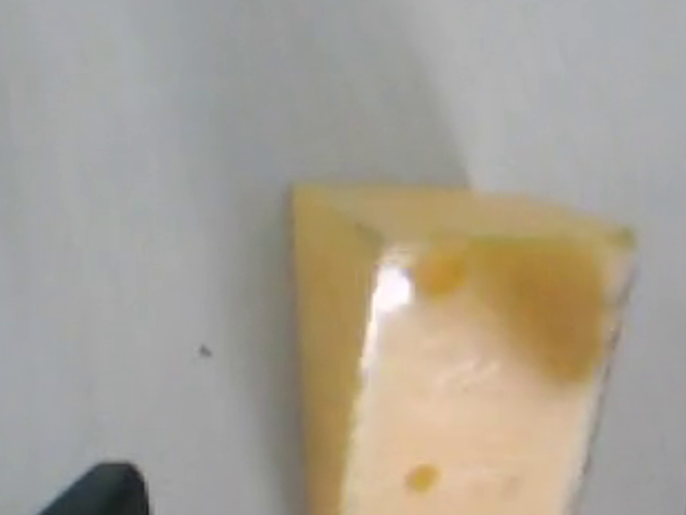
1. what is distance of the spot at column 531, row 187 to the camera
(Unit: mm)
179
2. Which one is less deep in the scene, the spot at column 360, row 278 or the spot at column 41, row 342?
spot at column 360, row 278
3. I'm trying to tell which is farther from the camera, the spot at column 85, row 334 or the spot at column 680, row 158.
spot at column 680, row 158
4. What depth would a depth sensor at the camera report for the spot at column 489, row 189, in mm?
177
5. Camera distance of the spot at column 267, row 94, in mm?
170
